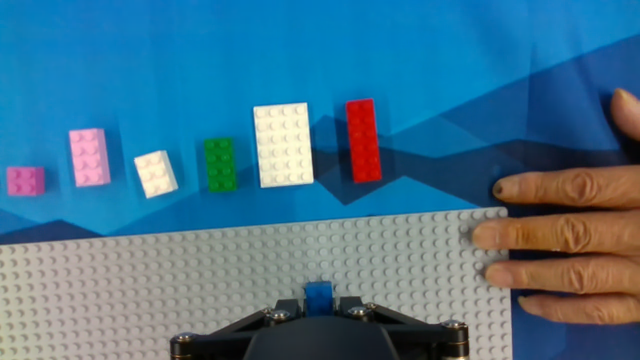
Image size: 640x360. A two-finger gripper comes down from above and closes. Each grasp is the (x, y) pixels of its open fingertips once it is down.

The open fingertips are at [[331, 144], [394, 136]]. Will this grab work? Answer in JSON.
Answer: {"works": true}

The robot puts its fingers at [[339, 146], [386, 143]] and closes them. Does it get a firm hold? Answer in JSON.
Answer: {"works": true}

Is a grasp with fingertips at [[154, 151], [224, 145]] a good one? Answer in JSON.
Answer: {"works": false, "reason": "finger_hits_object"}

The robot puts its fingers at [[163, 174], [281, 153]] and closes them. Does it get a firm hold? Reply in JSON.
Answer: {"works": false, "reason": "blocked"}

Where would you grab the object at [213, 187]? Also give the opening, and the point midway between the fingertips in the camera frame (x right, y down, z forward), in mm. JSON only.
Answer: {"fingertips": [[190, 166], [254, 160]], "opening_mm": 39, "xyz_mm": [-61, -14, 273]}

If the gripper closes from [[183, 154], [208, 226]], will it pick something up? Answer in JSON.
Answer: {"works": false, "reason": "misses"}

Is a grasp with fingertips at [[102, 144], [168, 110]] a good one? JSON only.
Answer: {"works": false, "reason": "misses"}

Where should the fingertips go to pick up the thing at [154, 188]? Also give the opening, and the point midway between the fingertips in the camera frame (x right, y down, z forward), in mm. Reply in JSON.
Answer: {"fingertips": [[127, 182], [190, 164]], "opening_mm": 39, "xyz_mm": [-100, -8, 273]}

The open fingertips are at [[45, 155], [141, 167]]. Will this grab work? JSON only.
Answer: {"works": false, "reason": "blocked"}

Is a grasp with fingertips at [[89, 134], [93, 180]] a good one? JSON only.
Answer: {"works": false, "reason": "too_narrow"}

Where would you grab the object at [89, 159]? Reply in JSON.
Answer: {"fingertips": [[60, 158], [124, 156]]}

